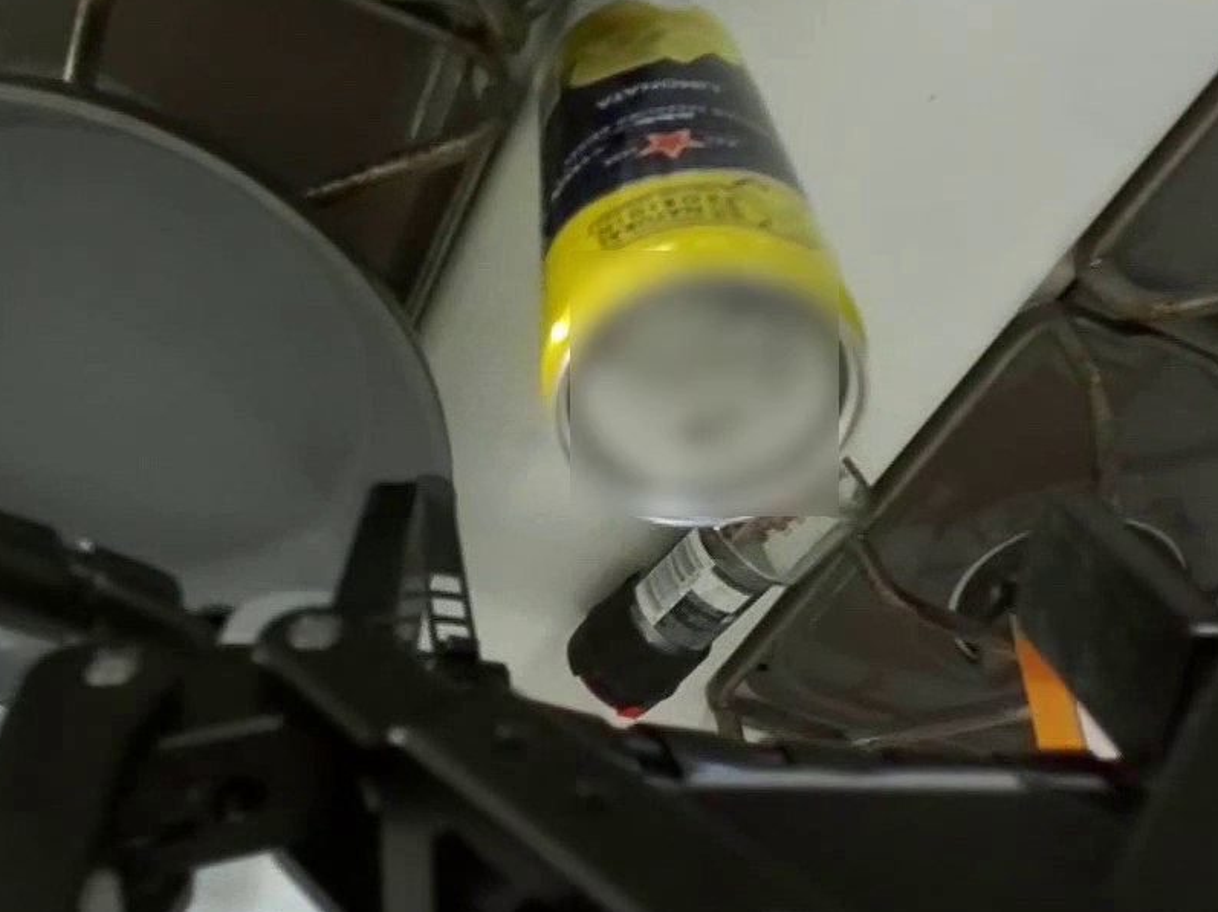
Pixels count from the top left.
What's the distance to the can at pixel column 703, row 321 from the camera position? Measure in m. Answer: Somewhere near 0.19 meters.
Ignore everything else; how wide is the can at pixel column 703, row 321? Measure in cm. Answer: Probably around 5 centimeters.
